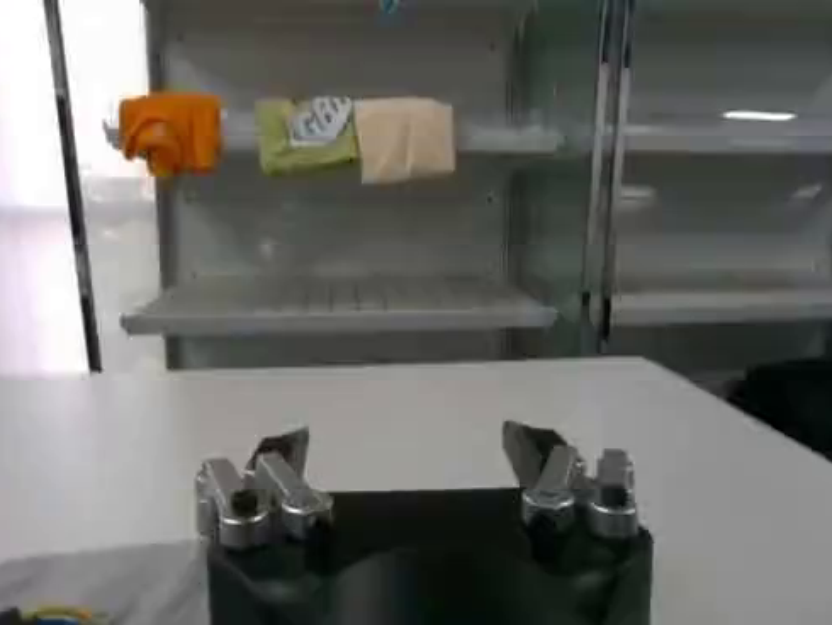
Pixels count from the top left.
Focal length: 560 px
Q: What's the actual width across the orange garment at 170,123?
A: Approximately 18.4 cm.
